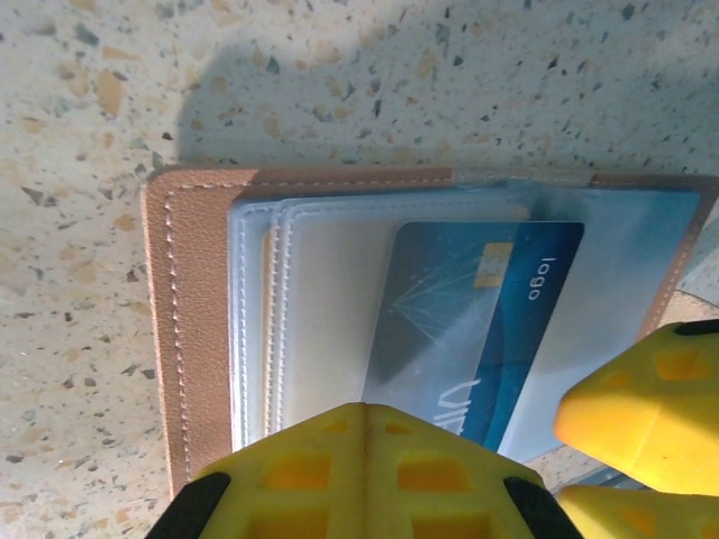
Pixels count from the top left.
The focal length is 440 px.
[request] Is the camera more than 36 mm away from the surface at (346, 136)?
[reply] Yes
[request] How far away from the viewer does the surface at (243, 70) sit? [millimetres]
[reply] Roughly 69 mm from the viewpoint.
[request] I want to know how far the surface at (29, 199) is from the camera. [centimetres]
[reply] Around 6 cm.
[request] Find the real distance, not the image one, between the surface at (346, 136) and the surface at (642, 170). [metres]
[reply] Best guess: 0.10 m.
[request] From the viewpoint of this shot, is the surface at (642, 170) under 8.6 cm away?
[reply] No
